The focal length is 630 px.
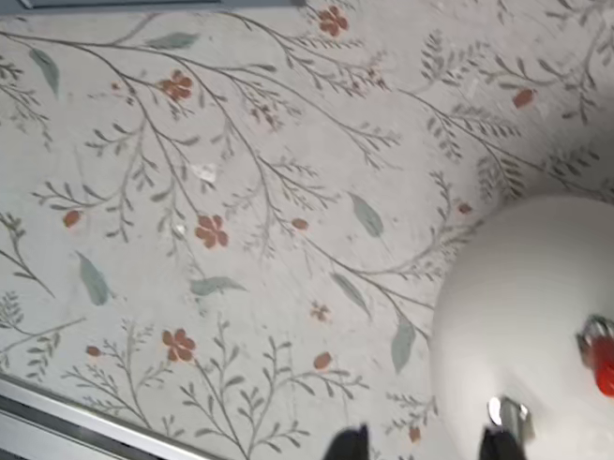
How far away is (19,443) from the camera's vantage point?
16.57 inches

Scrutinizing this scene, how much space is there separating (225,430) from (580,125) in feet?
0.805

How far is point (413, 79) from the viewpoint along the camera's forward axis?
30.5cm

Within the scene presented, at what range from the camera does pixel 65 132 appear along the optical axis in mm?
363

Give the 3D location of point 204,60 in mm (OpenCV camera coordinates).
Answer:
(-51, -83, 332)

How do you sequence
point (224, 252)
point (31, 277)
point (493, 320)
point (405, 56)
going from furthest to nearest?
point (31, 277)
point (224, 252)
point (405, 56)
point (493, 320)

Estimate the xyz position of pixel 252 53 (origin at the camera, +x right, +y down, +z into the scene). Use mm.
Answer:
(-27, -85, 324)

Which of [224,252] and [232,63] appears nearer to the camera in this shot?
[232,63]

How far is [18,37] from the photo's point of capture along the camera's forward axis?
35.6cm

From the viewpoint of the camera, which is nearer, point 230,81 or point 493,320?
point 493,320

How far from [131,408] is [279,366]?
88 millimetres

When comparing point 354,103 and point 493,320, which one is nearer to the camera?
point 493,320

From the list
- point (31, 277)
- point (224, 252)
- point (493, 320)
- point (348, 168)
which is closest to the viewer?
point (493, 320)

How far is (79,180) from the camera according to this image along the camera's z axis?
36.8 cm

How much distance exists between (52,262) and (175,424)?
0.107 m

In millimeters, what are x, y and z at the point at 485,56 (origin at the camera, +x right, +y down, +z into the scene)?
(87, -80, 292)

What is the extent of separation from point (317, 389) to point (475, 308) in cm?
14.7

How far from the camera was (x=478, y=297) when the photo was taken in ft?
0.774

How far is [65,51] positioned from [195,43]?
71 mm

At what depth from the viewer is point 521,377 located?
0.218m

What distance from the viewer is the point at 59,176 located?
370 millimetres

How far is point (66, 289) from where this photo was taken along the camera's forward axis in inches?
15.22

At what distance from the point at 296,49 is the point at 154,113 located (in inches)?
3.27
